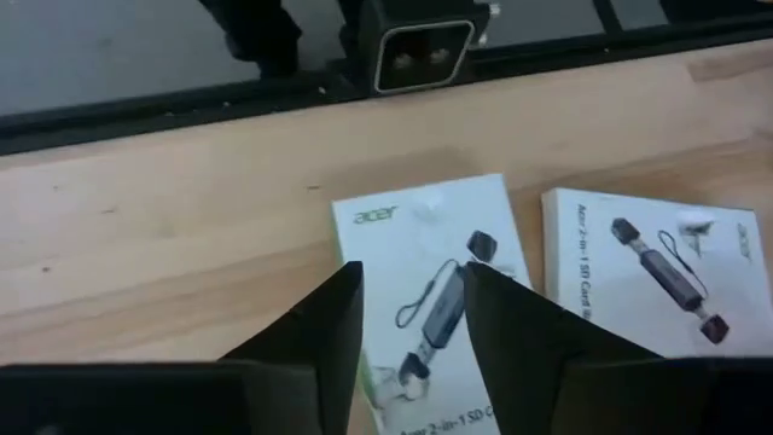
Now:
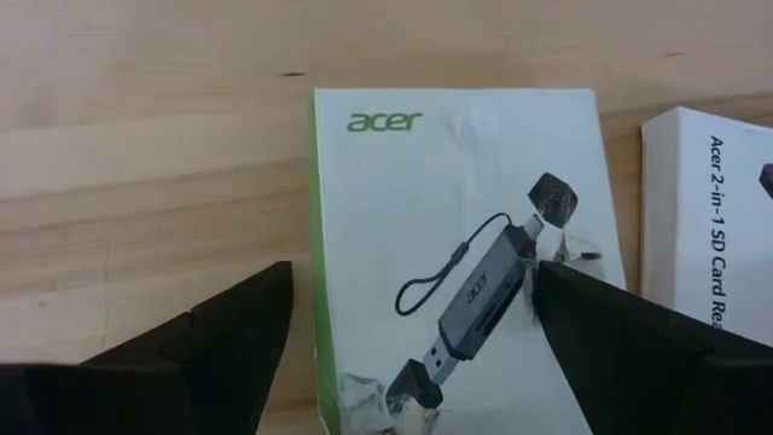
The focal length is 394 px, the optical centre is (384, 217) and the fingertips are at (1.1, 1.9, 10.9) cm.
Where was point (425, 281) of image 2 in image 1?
[411, 306]
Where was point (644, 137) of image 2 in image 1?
[543, 203]
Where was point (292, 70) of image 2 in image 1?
[312, 185]
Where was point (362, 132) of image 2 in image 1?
[363, 223]
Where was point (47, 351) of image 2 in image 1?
[196, 360]
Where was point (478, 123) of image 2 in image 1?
[432, 206]
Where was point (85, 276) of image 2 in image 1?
[203, 324]
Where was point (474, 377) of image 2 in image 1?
[448, 359]
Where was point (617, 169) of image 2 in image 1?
[524, 225]
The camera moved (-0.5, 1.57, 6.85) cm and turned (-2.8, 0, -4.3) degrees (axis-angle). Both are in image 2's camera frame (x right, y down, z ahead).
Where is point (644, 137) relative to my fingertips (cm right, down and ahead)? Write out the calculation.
Match in image 1: (543, 203)
Lens distortion: small
Without the rotation = (543, 203) rotated by (2.8, 0, 4.3) degrees = (545, 196)
Shift in x = 545 - 644 = -99 px
Pixels from centre = 545 - 384 = 161 px
Depth = (focal length * move right - pixels from centre * move ahead) / shift = (394 * (-0.5) - 161 * 6.85) / (-99) = (-197 - 1102.85) / (-99) = -1299.85 / (-99) = 13.1 cm
Right of the camera ≈ 8.8 cm
Down from the camera ≈ -2.7 cm
Offset = (right, down, depth) - fingertips = (8.8, -2.7, 13.1) - (1.1, 1.9, 10.9) = (7.7, -4.6, 2.2) cm
Between the fingers? no
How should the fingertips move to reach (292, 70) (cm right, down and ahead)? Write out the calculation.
Match in image 1: (312, 185)
Lens distortion: small
Without the rotation = (312, 185) rotated by (2.8, 0, 4.3) degrees = (315, 160)
Shift in y = 160 - 70 = 90 px
Pixels from centre = 160 - 217 = -57 px
Depth = (focal length * move down - pixels from centre * move ahead) / shift = (394 * 1.57 - (-57) * 6.85) / 90 = (618.58 - (-390.45)) / 90 = 1009.03 / 90 = 11.2 cm
Right of the camera = (x - centre x) * depth / focal length = (292 - 384) * 11.2 / 394 = -2.6 cm
Down from the camera = (y - centre y) * depth / focal length = (70 - 217) * 11.2 / 394 = -4.2 cm
Offset = (right, down, depth) - fingertips = (-2.6, -4.2, 11.2) - (1.1, 1.9, 10.9) = (-3.7, -6.1, 0.3) cm
Between the fingers? no
